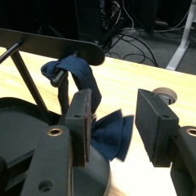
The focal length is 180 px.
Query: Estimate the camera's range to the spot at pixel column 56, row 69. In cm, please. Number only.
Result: 15.0
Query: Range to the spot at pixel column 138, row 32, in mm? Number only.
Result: 1817
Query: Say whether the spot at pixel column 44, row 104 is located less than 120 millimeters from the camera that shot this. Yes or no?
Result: no
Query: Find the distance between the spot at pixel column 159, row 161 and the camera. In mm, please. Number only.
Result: 81
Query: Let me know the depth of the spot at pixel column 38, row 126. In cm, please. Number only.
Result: 33.1
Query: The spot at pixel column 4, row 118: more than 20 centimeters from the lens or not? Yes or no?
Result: yes
